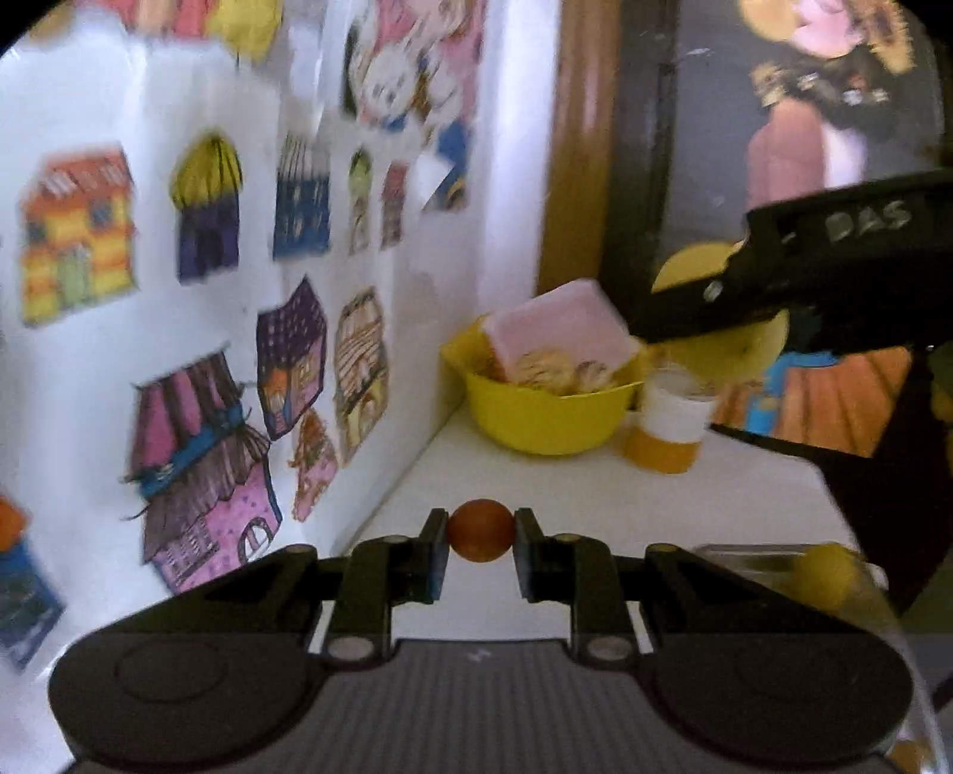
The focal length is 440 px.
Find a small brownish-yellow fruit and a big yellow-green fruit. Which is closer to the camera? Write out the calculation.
Small brownish-yellow fruit: at (481, 527), depth ≈ 14.0 cm
Big yellow-green fruit: at (825, 571), depth ≈ 24.9 cm
Comparison: 14.0 < 24.9
Closer: small brownish-yellow fruit
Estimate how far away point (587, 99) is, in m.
0.425
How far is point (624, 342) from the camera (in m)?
0.444
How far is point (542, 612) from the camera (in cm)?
27.2
